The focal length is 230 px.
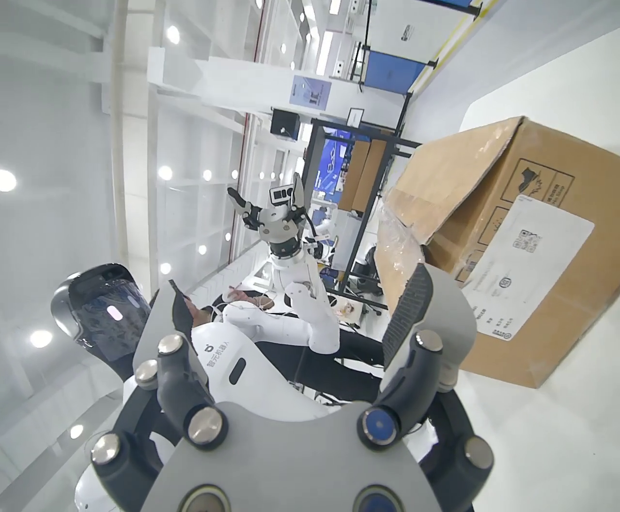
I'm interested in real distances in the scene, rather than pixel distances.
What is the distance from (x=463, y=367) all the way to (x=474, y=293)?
0.10 meters

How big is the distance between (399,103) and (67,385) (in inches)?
277.35

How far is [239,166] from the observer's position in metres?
6.13

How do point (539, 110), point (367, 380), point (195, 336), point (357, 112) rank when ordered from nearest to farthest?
1. point (539, 110)
2. point (195, 336)
3. point (367, 380)
4. point (357, 112)

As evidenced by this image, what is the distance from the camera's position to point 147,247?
4255mm

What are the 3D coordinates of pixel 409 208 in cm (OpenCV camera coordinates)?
(15.1, -6.6, 32.9)

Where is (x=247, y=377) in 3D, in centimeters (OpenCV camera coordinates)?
(-11.9, 26.2, 50.5)

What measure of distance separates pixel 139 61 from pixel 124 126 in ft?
3.37

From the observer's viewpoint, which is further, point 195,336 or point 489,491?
point 195,336

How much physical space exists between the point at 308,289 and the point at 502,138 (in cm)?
42.5

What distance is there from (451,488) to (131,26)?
5.35 metres

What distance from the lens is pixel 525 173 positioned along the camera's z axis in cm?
17.4

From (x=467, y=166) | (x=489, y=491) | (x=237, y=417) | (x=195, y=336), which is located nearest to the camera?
(x=237, y=417)

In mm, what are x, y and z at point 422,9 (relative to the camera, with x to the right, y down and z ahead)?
(1368, -2830, 2382)

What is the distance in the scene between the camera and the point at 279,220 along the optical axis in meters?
0.40

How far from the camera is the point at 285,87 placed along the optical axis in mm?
4114

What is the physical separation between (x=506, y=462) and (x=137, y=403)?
15.79 inches

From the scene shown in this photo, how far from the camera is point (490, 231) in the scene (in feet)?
0.64

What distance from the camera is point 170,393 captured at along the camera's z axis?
2.46 inches

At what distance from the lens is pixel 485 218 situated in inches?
7.55

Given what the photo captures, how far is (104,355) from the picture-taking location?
1.580 ft

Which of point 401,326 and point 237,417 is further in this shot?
point 401,326

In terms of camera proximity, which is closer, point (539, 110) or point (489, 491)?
point (489, 491)
